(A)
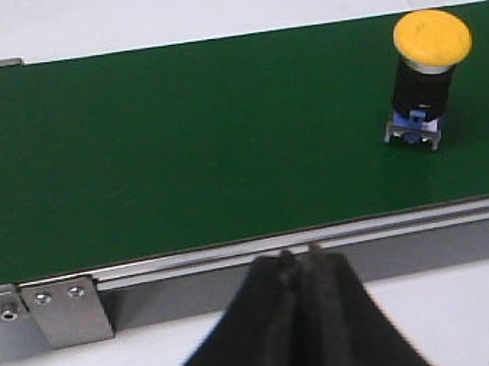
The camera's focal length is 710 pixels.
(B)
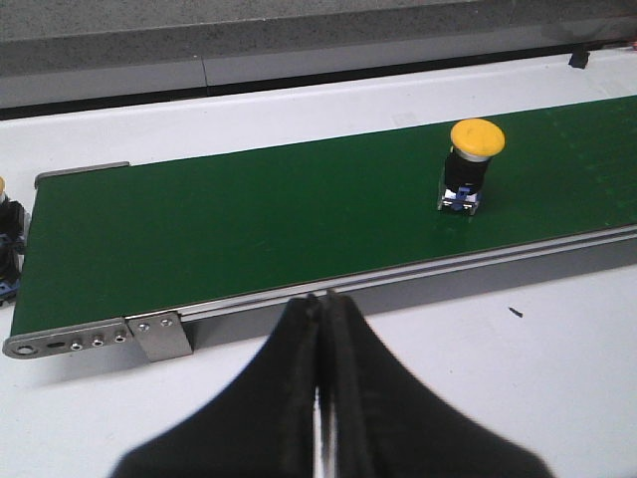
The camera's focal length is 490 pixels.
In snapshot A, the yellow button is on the right.
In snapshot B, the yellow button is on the right.
